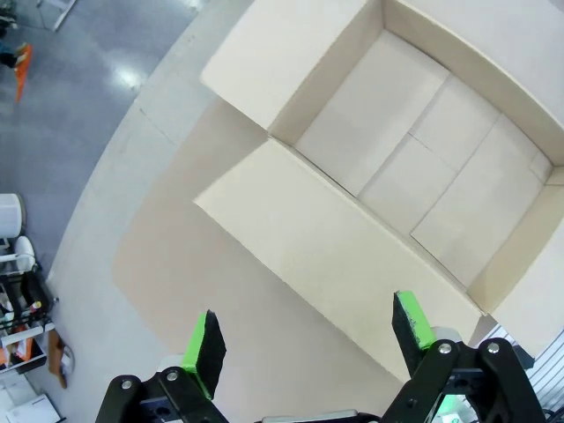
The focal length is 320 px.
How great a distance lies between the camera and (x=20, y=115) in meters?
2.124

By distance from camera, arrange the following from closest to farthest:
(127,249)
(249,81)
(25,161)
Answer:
(249,81) < (127,249) < (25,161)

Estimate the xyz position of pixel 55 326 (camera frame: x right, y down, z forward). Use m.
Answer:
(-1.831, 0.900, 2.023)

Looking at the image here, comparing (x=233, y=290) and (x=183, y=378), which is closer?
(x=183, y=378)

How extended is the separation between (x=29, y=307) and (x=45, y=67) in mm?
1988

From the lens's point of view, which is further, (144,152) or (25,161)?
(25,161)

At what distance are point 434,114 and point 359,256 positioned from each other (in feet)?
0.821

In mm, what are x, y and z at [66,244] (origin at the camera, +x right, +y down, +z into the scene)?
(-1511, 203, 1897)

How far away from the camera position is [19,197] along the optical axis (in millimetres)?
2127

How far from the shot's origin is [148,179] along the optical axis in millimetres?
1632

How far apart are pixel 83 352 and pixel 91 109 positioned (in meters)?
1.755

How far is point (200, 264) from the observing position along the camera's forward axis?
546 millimetres

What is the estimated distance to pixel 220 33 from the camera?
1469 mm

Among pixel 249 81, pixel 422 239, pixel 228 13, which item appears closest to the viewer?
pixel 249 81

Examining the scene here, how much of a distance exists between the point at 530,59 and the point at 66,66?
271.9 centimetres

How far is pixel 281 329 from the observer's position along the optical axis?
50.5 centimetres

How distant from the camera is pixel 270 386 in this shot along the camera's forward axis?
1.696 feet

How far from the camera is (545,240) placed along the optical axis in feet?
0.946

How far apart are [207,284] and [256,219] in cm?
25.8

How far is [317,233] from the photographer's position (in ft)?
1.122

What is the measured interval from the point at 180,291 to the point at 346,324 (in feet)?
1.208

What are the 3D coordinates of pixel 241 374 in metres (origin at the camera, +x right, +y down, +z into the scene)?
(-0.072, 0.291, 0.534)

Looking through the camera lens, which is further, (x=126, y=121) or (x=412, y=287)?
(x=126, y=121)
